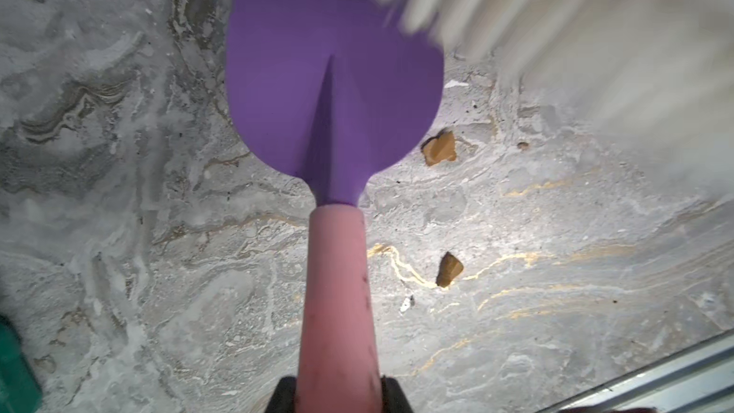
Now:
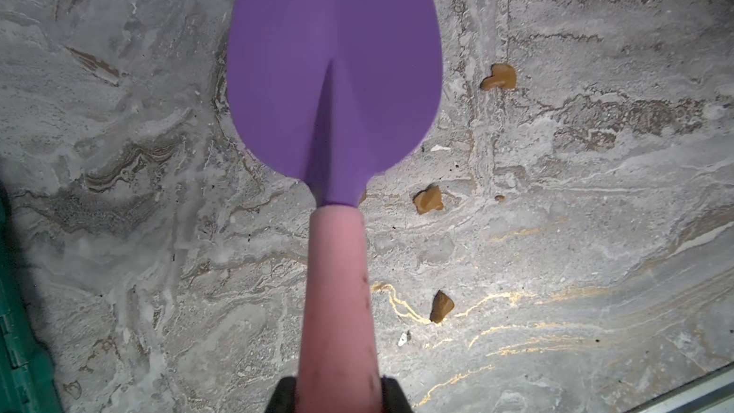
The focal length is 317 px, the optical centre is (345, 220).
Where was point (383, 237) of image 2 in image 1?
[386, 193]
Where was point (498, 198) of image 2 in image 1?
[520, 146]
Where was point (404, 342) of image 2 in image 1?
[407, 308]
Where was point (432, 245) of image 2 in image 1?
[442, 202]
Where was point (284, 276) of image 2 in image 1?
[272, 239]
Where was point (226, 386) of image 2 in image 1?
[214, 356]
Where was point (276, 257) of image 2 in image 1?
[262, 218]
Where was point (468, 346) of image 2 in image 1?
[476, 310]
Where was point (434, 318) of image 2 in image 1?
[441, 282]
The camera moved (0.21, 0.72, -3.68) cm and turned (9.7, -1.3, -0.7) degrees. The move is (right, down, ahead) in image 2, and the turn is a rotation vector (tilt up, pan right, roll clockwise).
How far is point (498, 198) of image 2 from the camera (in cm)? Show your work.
In image 1: (520, 146)
Lens distortion: small
With the camera's turn undone = (520, 146) rotated by (-9.7, 1.3, 0.7) degrees = (526, 203)
Parallax in x = 526 - 498 = 28 px
Pixels from centre = 526 - 345 = 181 px
Depth = (focal length * move right - pixels from centre * move ahead) / parallax = (317 * 0.21 - 181 * (-3.68)) / 28 = (66.57 - (-666.08)) / 28 = 732.65 / 28 = 26.2 cm
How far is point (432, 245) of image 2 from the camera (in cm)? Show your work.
In image 1: (442, 202)
Lens distortion: small
With the camera's turn undone = (442, 202) rotated by (-9.7, 1.3, 0.7) degrees = (450, 257)
Parallax in x = 450 - 432 = 18 px
Pixels from centre = 450 - 345 = 105 px
Depth = (focal length * move right - pixels from centre * move ahead) / parallax = (317 * 0.21 - 105 * (-3.68)) / 18 = (66.57 - (-386.4)) / 18 = 452.97 / 18 = 25.2 cm
